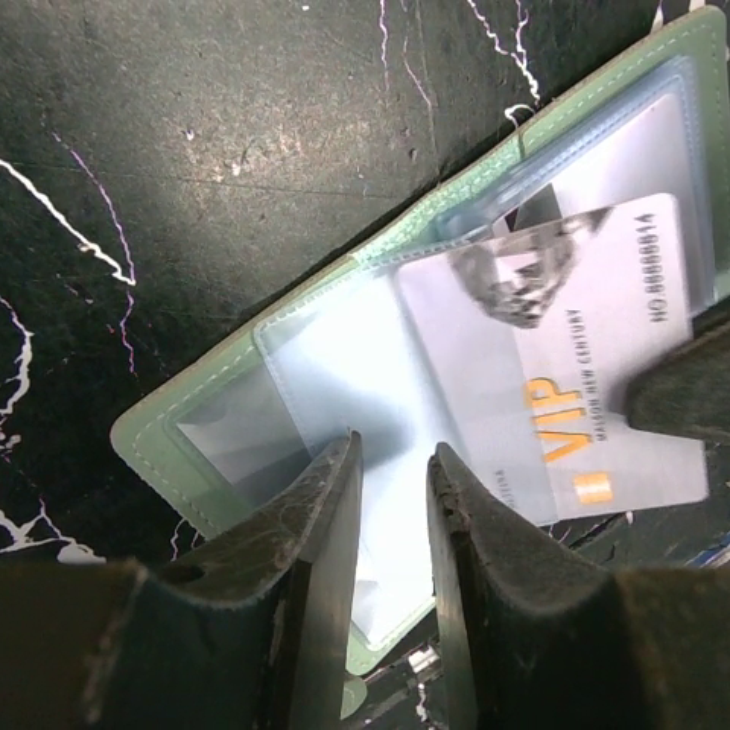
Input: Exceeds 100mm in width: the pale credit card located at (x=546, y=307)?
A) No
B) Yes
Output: A
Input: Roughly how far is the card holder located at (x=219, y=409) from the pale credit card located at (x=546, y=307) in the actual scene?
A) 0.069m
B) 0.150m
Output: A
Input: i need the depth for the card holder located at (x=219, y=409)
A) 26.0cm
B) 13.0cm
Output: B
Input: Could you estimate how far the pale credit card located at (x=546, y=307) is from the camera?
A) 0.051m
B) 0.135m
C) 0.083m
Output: B
